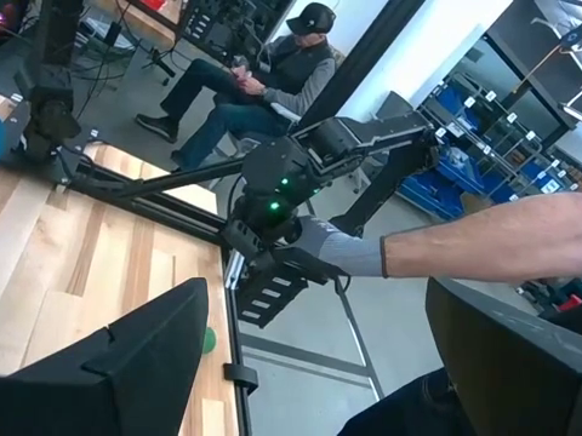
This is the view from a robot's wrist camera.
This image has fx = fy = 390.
Query: is the surface at (378, 362) behind the surface at (466, 131) depth-wise
Answer yes or no.
Result: no
Query: what's the real distance the surface at (142, 205) to the surface at (13, 101)
Answer in meters. Tell me briefly.
Result: Estimated: 0.31 meters.
Query: Depth of the surface at (330, 58) from the viewer? Answer in meters. Tell me briefly.
Result: Roughly 2.42 meters from the viewpoint.
Query: How far does the camera sit from the surface at (13, 101)? Answer in meters. Tell me briefly.
Result: About 0.72 meters.
